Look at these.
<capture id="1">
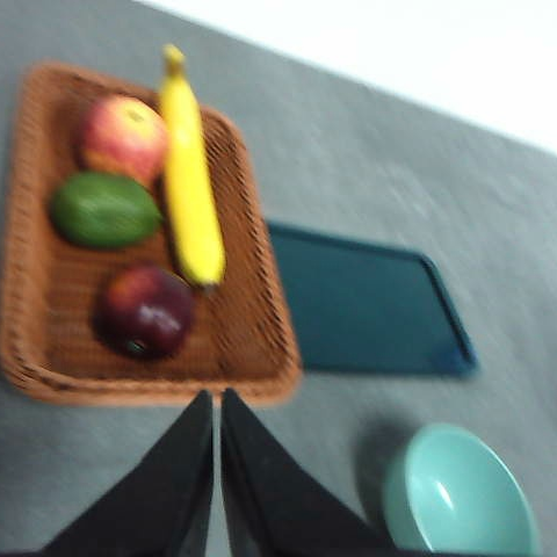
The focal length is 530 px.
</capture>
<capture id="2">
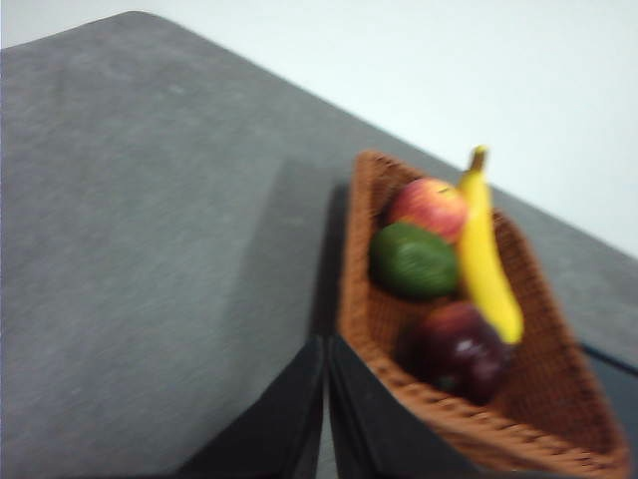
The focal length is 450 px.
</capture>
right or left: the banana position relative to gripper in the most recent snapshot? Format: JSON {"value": "right"}
